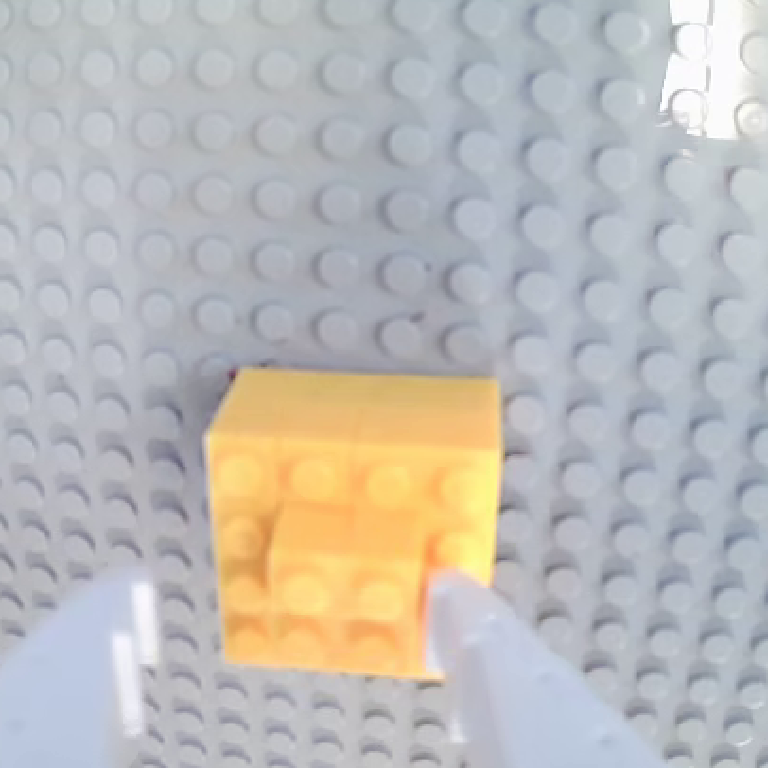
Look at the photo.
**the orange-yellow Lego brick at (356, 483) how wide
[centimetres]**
approx. 3.2 cm

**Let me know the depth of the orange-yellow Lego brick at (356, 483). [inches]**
approx. 4.5 in

